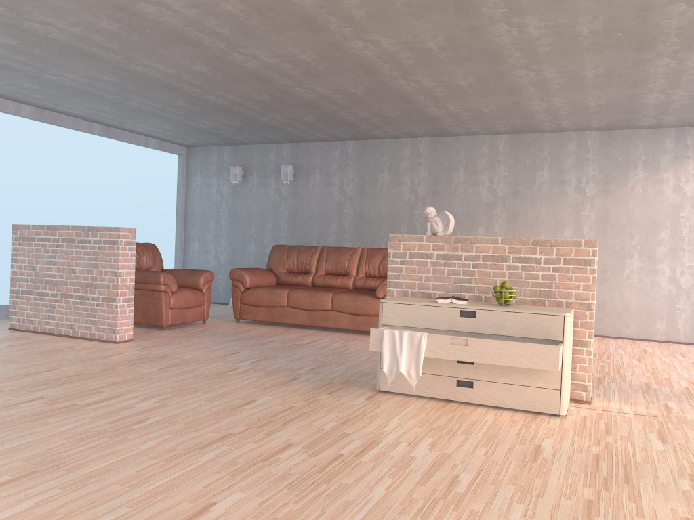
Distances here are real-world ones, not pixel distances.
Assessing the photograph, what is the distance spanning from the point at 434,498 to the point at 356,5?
2.93 metres

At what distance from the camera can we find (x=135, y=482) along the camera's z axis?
233 centimetres

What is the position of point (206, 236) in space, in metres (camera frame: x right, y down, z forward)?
(-2.22, -0.37, 9.48)

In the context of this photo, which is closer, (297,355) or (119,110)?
(297,355)

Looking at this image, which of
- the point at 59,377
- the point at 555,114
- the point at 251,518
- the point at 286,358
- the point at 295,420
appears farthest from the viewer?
the point at 555,114

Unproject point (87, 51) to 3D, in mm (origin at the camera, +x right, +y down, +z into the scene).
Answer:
(-2121, -1705, 4918)

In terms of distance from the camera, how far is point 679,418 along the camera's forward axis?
3.58 meters

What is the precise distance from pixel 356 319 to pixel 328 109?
92.1 inches

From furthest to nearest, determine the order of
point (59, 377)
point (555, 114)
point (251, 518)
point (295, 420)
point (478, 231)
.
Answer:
point (478, 231) → point (555, 114) → point (59, 377) → point (295, 420) → point (251, 518)

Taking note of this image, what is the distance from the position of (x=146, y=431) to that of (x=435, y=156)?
5924 mm

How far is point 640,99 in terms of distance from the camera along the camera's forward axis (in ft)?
18.8

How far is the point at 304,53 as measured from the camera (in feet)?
15.6

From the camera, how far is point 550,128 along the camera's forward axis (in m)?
7.17

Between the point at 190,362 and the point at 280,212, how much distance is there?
4.51 m

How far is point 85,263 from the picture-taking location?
220 inches

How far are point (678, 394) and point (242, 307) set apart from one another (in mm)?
4635

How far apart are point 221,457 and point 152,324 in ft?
13.3

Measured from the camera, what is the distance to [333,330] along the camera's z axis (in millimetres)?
6846

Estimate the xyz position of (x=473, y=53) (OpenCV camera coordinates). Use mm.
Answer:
(965, -1581, 4589)

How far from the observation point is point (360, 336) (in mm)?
6497

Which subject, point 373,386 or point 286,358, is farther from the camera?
point 286,358

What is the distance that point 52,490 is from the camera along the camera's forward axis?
7.30 ft

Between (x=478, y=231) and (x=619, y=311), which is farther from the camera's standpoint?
(x=478, y=231)
